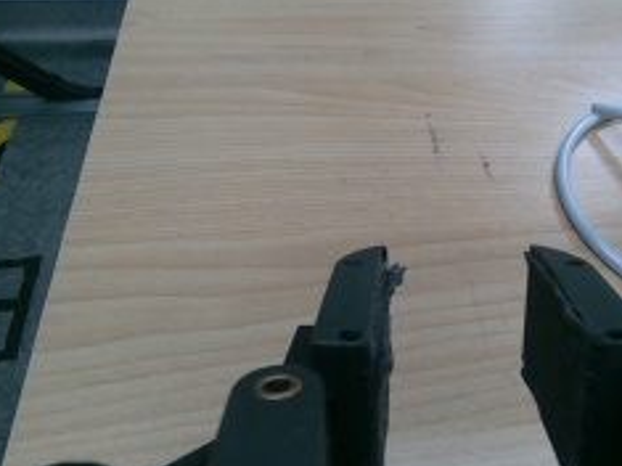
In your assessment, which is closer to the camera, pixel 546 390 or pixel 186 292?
pixel 546 390

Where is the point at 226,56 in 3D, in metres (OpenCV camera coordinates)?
(-0.042, -0.090, 0.311)

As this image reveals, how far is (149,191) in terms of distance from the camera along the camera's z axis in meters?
0.25

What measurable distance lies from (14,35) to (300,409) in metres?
1.62

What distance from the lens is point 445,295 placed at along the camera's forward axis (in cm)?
20.3

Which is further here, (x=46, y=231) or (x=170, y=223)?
(x=46, y=231)

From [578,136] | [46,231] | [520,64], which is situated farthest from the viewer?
[46,231]

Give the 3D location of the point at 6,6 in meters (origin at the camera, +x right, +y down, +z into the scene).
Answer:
(-0.671, -0.505, 1.430)

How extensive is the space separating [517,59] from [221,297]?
209 millimetres

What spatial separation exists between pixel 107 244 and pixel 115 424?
74mm

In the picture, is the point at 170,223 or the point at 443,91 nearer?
the point at 170,223

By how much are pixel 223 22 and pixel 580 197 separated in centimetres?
21.6

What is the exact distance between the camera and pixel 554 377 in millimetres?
83

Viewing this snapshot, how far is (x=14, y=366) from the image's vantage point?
0.93 metres

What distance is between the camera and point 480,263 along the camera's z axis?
0.694ft

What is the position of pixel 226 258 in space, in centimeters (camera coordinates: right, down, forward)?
(-3.0, 1.0, 22.0)

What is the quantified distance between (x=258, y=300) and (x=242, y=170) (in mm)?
68

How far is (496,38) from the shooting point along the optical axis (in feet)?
1.05

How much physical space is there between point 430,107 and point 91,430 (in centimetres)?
19.8

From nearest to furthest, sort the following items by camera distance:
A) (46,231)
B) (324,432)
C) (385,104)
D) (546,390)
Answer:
(324,432) → (546,390) → (385,104) → (46,231)

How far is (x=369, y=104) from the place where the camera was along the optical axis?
28.0 centimetres

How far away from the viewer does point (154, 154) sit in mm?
261

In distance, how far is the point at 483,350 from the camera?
187 millimetres
